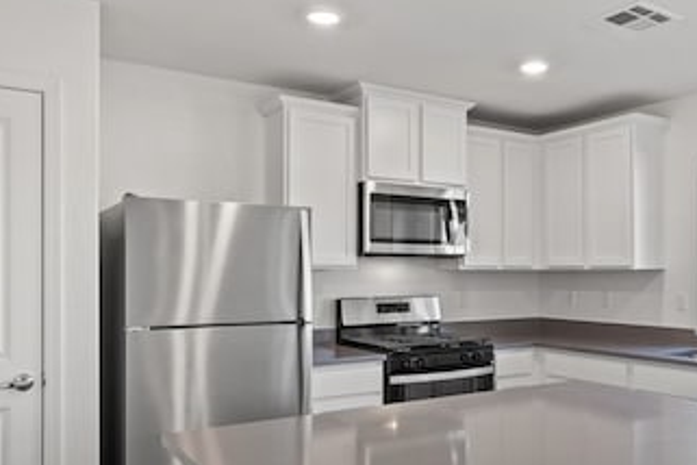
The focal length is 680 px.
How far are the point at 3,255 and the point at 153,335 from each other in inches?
25.2

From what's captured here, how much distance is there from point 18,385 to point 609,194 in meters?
3.35

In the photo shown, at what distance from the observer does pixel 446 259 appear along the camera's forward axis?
4.60 meters

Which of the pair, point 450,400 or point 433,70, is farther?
point 433,70

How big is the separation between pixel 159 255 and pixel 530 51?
6.60 ft

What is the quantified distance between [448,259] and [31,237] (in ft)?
8.60

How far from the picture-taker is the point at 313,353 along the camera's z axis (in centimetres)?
360

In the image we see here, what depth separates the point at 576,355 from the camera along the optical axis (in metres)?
3.97

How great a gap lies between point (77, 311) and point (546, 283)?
337 cm

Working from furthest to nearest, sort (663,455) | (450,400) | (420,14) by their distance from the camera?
1. (420,14)
2. (450,400)
3. (663,455)

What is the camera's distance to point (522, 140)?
4655mm

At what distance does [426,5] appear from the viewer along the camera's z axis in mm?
2855

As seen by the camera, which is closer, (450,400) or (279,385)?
(450,400)

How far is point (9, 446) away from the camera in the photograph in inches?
107

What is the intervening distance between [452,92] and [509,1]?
4.66 feet

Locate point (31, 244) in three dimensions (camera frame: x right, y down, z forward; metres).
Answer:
(-1.21, 0.05, 2.80)

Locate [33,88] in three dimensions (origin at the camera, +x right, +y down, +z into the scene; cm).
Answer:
(-120, -55, 283)

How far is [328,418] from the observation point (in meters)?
2.10

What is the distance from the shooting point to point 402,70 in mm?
3759

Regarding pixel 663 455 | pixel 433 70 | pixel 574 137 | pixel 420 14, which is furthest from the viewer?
pixel 574 137

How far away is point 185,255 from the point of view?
3.09m

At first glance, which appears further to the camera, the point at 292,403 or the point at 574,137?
the point at 574,137

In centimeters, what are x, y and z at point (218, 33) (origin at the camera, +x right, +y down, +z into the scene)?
(-58, -91, 329)
